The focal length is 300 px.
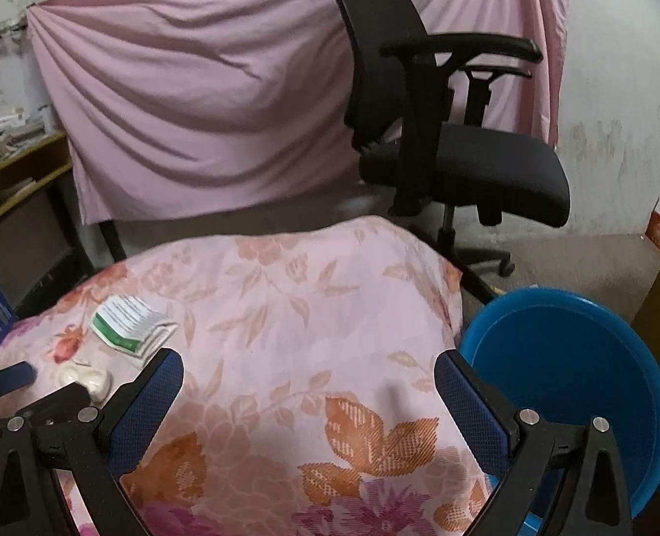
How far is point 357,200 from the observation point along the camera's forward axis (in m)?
1.03

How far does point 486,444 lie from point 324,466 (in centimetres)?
8.0

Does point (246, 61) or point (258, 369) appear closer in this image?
point (258, 369)

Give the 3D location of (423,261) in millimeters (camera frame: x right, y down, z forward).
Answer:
(86, -6, 267)

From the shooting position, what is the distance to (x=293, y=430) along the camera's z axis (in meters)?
0.13

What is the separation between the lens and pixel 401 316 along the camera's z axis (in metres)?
0.18

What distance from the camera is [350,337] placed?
0.573ft

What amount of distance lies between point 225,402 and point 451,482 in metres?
0.13

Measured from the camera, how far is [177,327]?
0.20 metres

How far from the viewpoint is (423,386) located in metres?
0.14

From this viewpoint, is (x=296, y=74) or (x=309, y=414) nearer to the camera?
(x=309, y=414)

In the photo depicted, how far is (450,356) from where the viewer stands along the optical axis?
101 millimetres

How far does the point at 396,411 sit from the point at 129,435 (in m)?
0.12

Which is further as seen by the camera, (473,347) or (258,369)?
(473,347)

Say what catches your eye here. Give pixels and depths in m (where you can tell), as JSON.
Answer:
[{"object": "cloth", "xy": [288, 319], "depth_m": 0.194}, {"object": "blue basin", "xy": [567, 387]}, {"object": "leaflet", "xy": [131, 326], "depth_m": 0.198}, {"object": "black office chair", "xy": [450, 133], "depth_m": 0.612}, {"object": "pink sheet", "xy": [210, 108], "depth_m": 0.779}, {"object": "tray", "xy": [85, 379], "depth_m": 0.144}]

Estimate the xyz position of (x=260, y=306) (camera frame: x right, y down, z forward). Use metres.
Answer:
(-0.049, 0.027, 0.206)

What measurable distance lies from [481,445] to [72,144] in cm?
129.7

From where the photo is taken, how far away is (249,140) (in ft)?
2.80
